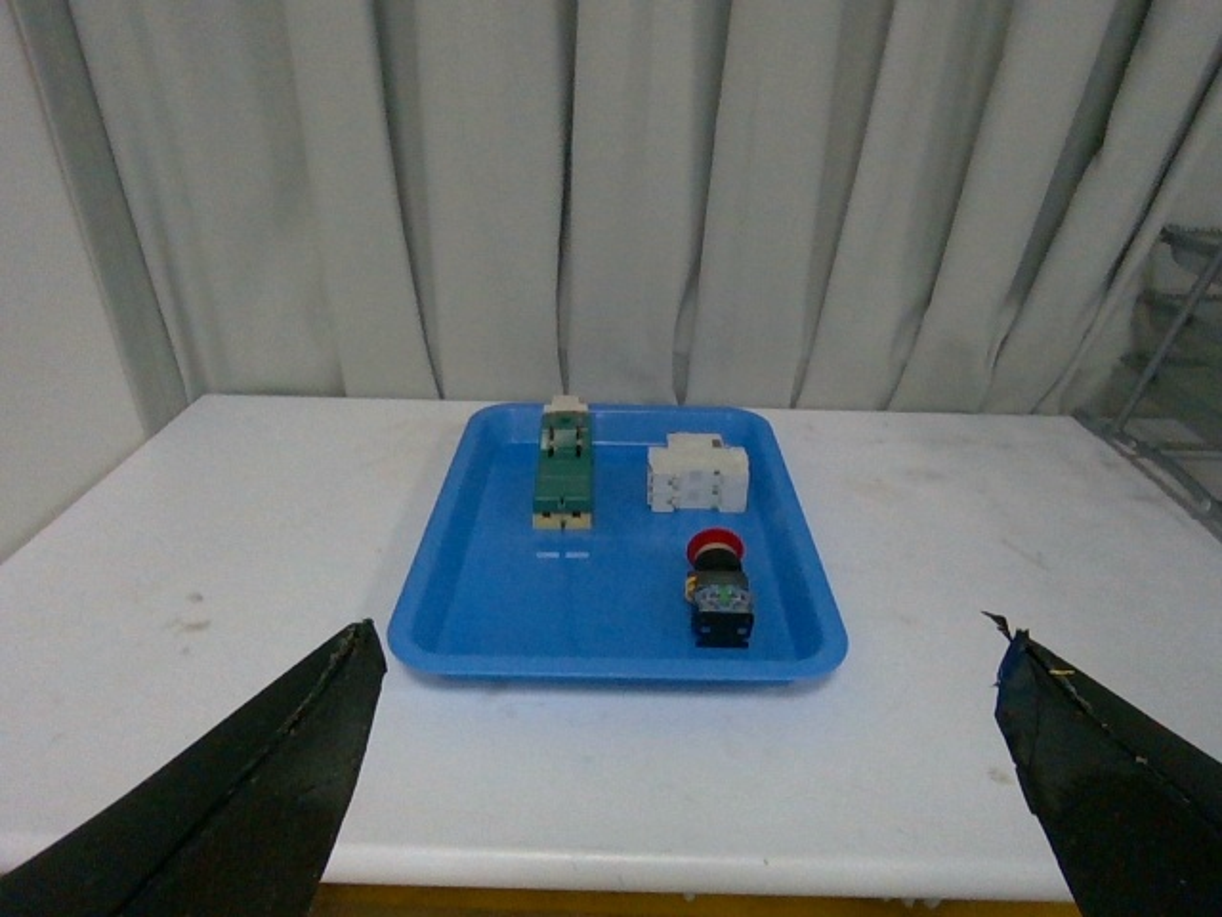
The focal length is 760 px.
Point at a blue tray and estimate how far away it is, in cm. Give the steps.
Location: (506, 600)
Edge pixels: (422, 540), (814, 547)
Span in the image = sqrt((814 - 422)**2 + (547 - 540)**2) = 392 px
Physical span ~ 26.4 cm
Depth = focal length * physical span / span in the image = 760 * 26.4 / 392 = 51.2 cm
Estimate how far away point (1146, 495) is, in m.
0.637
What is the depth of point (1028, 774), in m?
0.092
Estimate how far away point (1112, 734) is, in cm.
7.9
